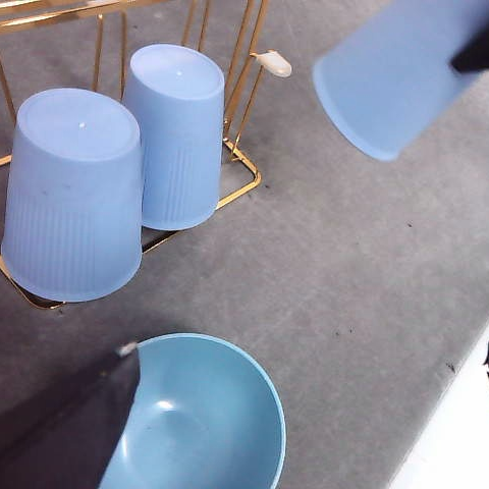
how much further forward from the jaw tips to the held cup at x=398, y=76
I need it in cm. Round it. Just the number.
6
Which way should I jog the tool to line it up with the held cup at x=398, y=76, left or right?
right
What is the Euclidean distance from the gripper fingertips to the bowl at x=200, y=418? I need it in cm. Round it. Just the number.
23
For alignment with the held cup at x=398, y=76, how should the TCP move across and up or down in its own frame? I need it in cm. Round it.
3 right, 7 up
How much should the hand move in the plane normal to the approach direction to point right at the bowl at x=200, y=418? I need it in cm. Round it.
8 left, 15 down
